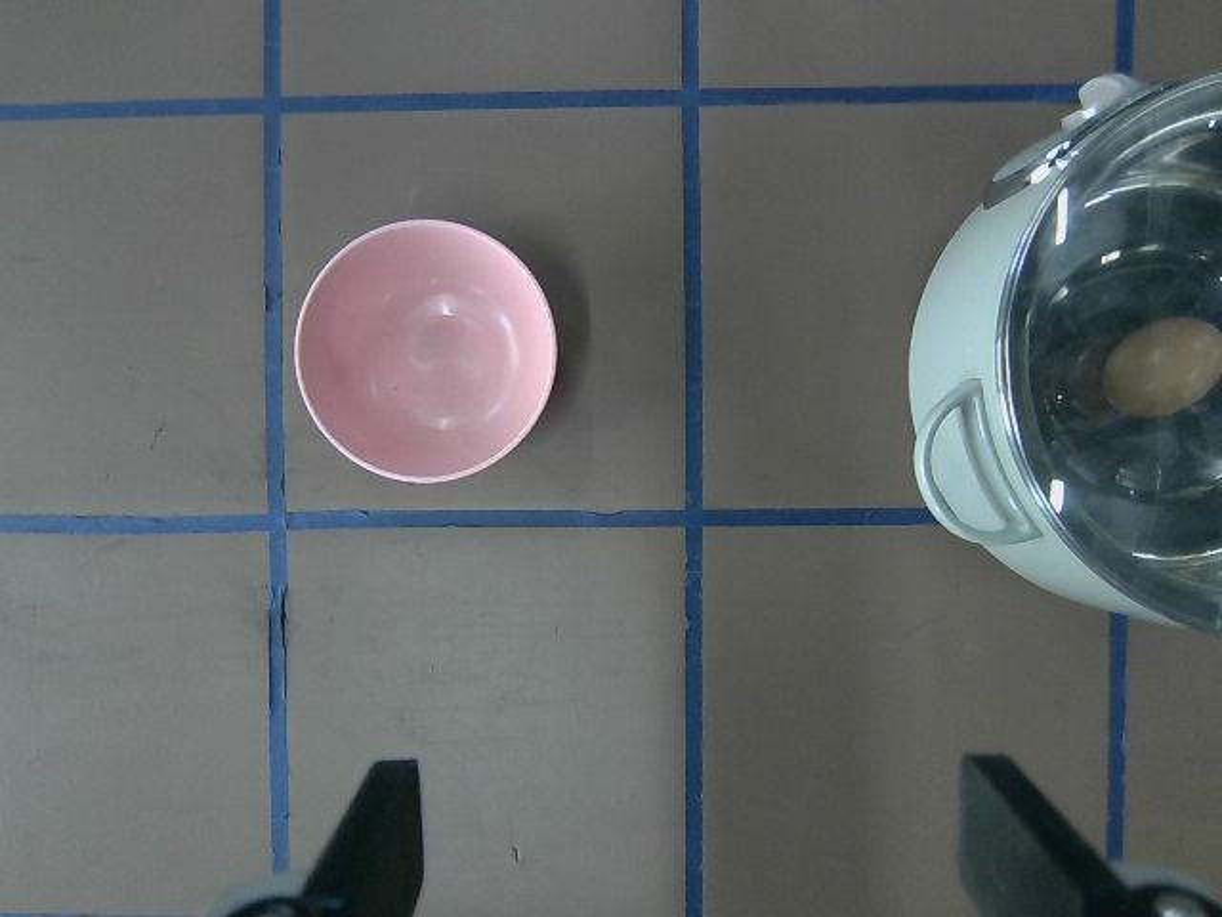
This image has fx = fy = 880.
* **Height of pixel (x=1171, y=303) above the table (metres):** 0.046
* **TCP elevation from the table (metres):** 0.345
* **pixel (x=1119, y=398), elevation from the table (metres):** 0.047
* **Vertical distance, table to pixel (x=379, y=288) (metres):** 0.027
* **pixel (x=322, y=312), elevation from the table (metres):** 0.045
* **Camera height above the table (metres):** 0.505
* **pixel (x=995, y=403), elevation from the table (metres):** 0.130
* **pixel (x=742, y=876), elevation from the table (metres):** 0.000
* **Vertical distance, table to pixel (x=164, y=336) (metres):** 0.000
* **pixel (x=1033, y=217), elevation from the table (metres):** 0.124
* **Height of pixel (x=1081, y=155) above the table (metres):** 0.127
